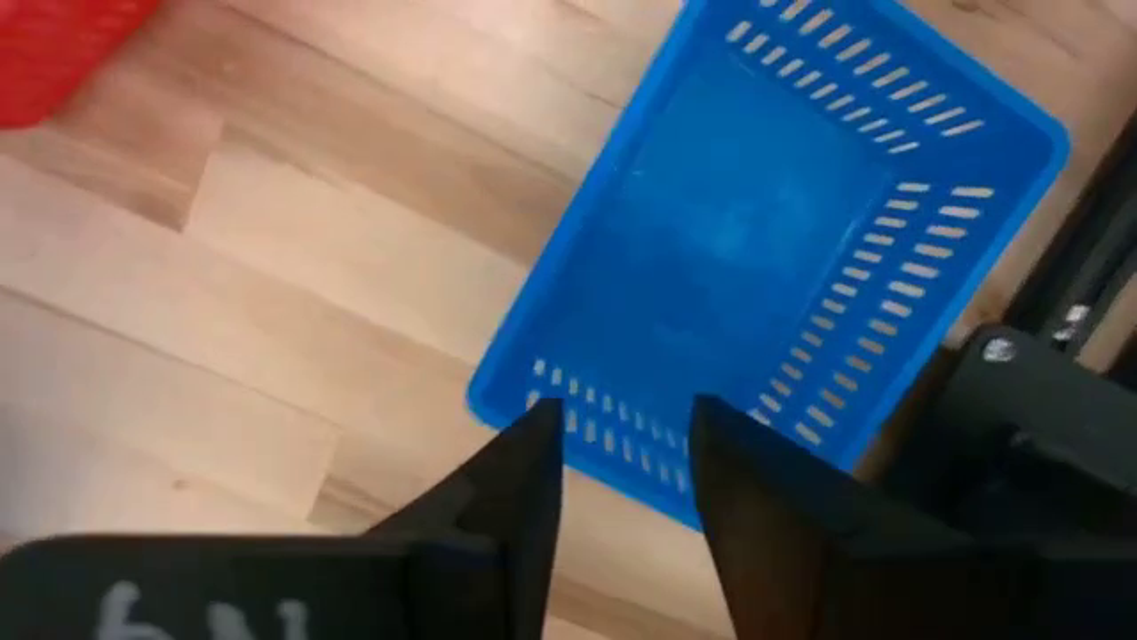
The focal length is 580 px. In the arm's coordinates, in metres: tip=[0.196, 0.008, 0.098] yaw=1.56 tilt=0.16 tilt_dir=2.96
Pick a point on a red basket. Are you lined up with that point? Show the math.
Red basket: pixel (61, 34)
Spot straight below the gripper: (596, 311)
Error right in the picture ~ -0.155 m
Error up in the picture ~ 0.087 m
Picture right, in the arm's axes = (cos(yaw), sin(yaw)) = (cos(1.56), sin(1.56)) = (0.011, 1.000)
Picture up, in the arm's axes = (-sin(yaw), cos(yaw)) = (-1.000, 0.011)
Move = error right * picture right + error up * picture up = -0.155 * (0.011, 1.000) + 0.087 * (-1.000, 0.011) = (-0.089, -0.154) m
New position = tip + move = (0.196, 0.008) + (-0.089, -0.154) = (0.107, -0.146) m
Distance to move = sqrt((-0.089)**2 + (-0.154)**2) = 0.178 m
Lined up (within 0.02 m)? 0.178 >= 0.02, so no
